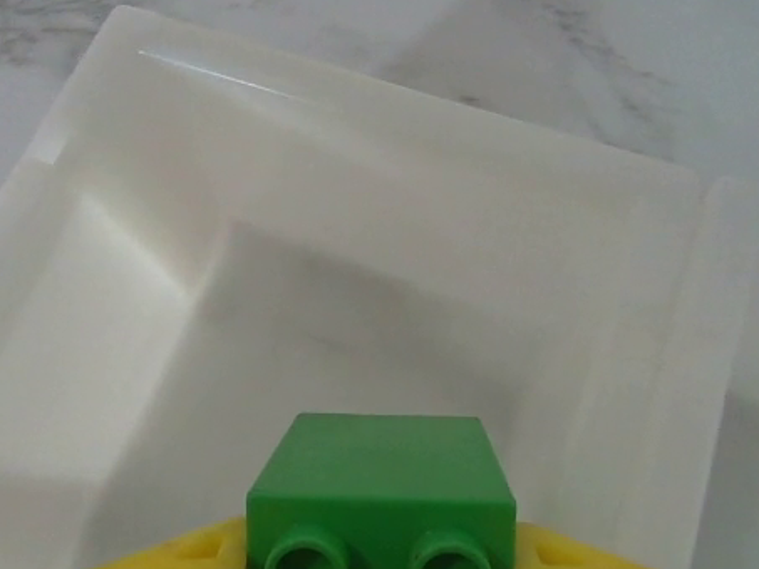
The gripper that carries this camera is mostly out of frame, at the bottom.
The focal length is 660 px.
### Please state the horizontal and vertical adjustment that aligns the gripper's axis with the green brick. Answer in a sentence.
To face the green brick head-on, the hand should translate 0.0cm right and 1.6cm up.

